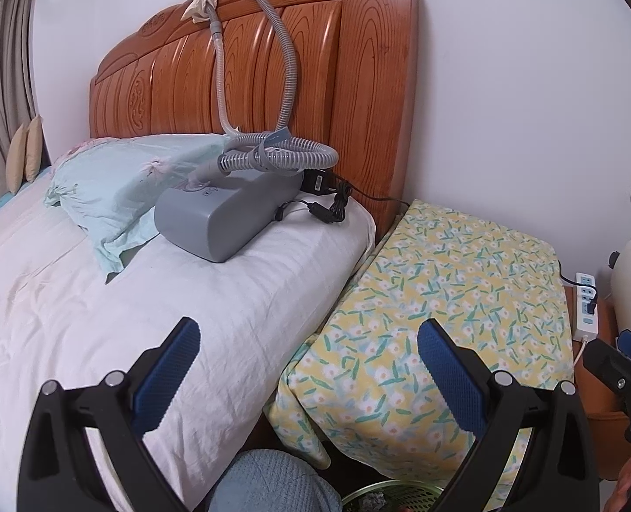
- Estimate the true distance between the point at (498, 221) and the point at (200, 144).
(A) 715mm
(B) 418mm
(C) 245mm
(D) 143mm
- A
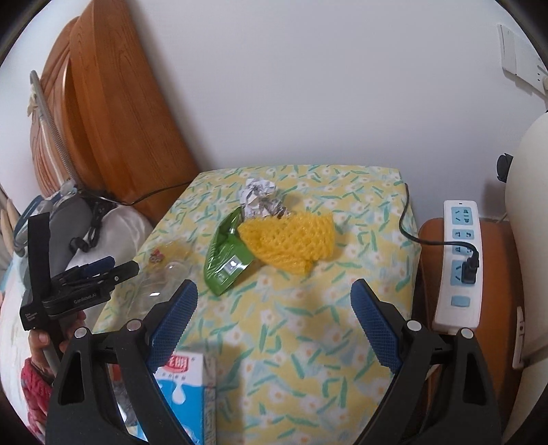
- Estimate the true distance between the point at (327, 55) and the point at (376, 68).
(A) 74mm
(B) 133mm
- A
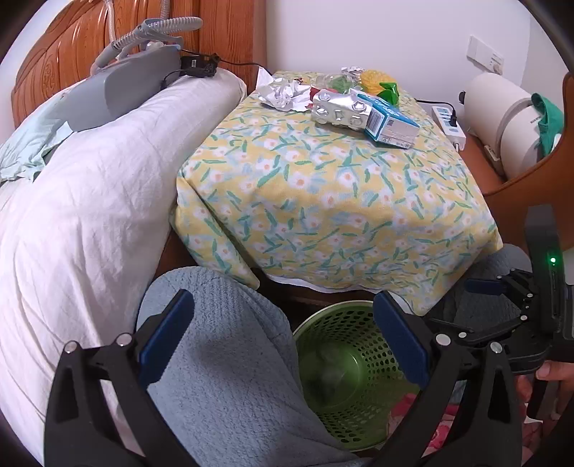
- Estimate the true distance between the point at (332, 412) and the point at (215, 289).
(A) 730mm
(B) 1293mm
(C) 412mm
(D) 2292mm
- C
